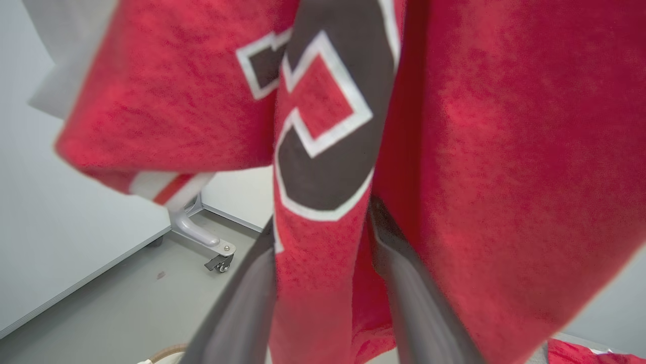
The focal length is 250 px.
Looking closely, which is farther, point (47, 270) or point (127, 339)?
point (127, 339)

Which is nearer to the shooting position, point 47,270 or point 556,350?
point 556,350

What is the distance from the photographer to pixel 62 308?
553 mm

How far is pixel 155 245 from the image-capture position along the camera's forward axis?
767 millimetres

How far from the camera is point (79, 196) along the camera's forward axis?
1.580 ft

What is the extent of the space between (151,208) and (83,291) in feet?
0.867

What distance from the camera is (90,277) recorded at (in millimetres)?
550

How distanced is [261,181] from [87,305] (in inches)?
20.42

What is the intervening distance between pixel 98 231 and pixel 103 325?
21.8 centimetres

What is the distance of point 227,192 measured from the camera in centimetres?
79.2

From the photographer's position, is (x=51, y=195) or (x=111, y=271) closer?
(x=51, y=195)

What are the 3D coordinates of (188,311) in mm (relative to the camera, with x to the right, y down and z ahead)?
(-334, 328, 607)

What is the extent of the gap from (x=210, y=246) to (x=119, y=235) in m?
0.219

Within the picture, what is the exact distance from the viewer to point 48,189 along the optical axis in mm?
427

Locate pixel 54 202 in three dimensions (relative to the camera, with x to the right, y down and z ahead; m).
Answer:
(-0.506, 0.042, 0.443)

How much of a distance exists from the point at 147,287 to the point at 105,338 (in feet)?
0.463

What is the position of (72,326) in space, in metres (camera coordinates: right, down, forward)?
(-0.564, 0.330, 0.524)

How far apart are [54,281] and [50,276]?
0.018 m

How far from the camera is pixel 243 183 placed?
752 millimetres

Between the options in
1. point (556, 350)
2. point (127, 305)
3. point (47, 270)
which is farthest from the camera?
point (127, 305)

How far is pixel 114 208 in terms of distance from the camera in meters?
0.558

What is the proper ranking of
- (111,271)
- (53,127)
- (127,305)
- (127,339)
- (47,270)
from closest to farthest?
(53,127) → (47,270) → (127,339) → (127,305) → (111,271)

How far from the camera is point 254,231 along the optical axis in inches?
35.22
